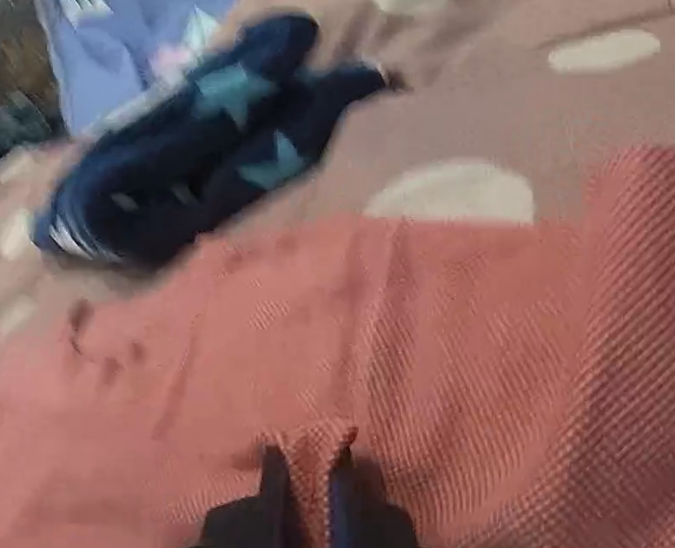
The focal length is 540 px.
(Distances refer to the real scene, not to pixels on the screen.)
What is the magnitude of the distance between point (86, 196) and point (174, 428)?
160 mm

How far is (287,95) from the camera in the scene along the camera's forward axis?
320 mm

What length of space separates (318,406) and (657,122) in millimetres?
157

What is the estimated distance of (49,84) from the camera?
3.187ft

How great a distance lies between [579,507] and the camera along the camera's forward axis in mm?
78

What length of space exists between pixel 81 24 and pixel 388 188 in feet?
3.129

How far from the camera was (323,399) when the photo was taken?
14.0 centimetres

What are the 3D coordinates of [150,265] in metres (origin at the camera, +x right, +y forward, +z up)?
(-0.106, 0.290, 0.006)

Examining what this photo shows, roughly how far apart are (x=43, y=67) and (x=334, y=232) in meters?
1.091

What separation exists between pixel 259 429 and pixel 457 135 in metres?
0.134

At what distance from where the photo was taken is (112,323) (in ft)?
0.825

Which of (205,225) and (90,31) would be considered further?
(90,31)

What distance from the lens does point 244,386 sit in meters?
0.163

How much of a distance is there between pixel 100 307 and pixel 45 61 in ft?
3.143

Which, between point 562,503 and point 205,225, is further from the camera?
point 205,225

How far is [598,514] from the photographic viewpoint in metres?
0.077

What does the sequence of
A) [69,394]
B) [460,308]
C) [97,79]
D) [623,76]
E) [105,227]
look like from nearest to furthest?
[460,308]
[623,76]
[69,394]
[105,227]
[97,79]

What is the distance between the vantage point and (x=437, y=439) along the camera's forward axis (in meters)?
0.114

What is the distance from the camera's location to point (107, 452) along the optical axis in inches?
7.41

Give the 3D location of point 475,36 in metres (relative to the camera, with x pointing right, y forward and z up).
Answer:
(0.095, 0.331, 0.163)

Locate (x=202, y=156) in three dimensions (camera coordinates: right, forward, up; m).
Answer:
(-0.075, 0.291, 0.068)

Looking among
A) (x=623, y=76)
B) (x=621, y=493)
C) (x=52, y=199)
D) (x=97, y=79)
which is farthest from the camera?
(x=97, y=79)

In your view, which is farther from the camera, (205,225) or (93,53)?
(93,53)
